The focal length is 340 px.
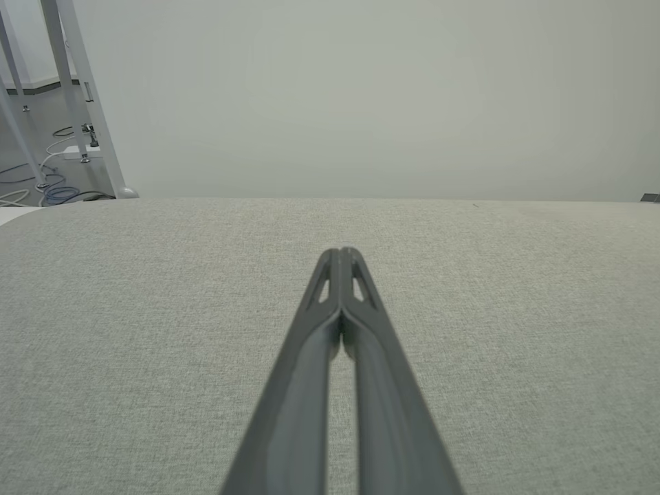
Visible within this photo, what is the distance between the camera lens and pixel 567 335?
0.883ft

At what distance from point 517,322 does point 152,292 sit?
310mm

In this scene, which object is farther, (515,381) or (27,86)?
(27,86)

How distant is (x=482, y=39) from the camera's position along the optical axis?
0.535 metres

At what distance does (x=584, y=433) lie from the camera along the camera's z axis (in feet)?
0.688

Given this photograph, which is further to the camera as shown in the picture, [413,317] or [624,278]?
[624,278]

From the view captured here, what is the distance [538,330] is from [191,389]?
267mm

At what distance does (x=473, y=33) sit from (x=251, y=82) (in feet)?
1.249

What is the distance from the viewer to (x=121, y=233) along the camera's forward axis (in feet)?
1.205

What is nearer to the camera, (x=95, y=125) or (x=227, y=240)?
(x=227, y=240)

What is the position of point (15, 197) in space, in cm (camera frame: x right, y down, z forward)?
(-113.4, -17.9, 115.8)

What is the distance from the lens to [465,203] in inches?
19.01

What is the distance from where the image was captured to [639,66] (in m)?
0.553

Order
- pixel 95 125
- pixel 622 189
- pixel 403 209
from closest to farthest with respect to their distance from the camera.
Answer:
pixel 403 209
pixel 95 125
pixel 622 189

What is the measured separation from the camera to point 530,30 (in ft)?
1.722

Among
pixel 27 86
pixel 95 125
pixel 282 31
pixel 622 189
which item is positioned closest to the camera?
pixel 282 31

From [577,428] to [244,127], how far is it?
62.5 centimetres

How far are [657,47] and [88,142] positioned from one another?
1812 mm

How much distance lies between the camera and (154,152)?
0.659 m

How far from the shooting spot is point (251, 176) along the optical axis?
684 mm

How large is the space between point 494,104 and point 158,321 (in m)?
0.633

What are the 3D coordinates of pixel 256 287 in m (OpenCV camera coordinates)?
(-0.065, 0.035, 0.299)

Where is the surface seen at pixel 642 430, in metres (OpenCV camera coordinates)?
(0.204, 0.119, 0.212)
